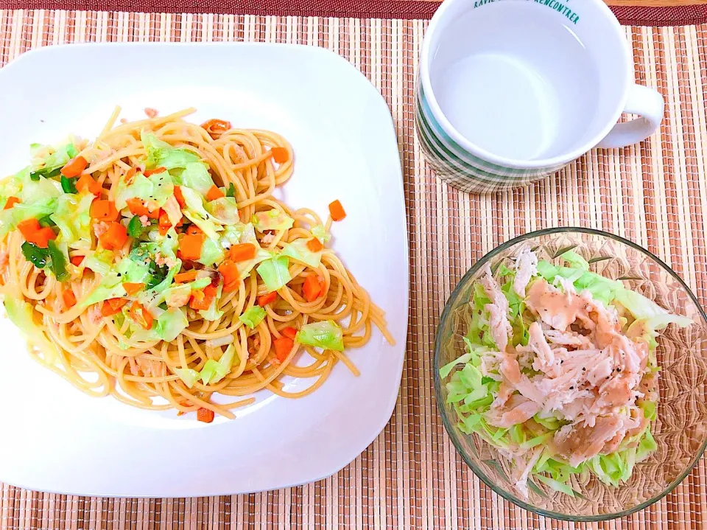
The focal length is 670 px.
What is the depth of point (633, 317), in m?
0.304
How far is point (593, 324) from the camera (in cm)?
29.3
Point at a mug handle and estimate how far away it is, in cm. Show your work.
Position in the image: (638, 125)
Edge pixels: (612, 148), (657, 91)
Span in the image = sqrt((657 - 612)**2 + (148 - 91)**2) = 73 px
Real span ~ 3.4 cm
Depth = focal length * real span / span in the image = 670 * 3.4 / 73 = 31.2 cm
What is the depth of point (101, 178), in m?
0.356
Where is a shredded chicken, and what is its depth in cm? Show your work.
Position in the image: (570, 374)
Edge pixels: (530, 284), (607, 452)
Span in the image = sqrt((607 - 530)**2 + (452 - 284)**2) = 185 px
Real span ~ 7.9 cm
Depth = focal length * real span / span in the image = 670 * 7.9 / 185 = 28.6 cm
